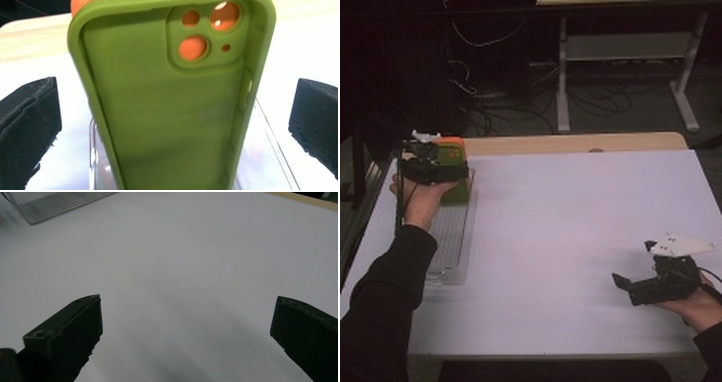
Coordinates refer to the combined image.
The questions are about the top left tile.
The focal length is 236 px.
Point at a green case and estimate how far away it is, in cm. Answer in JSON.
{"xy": [168, 103], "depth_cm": 11.6}
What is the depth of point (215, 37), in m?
0.099
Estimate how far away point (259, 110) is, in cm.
21.5
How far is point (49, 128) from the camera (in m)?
0.077
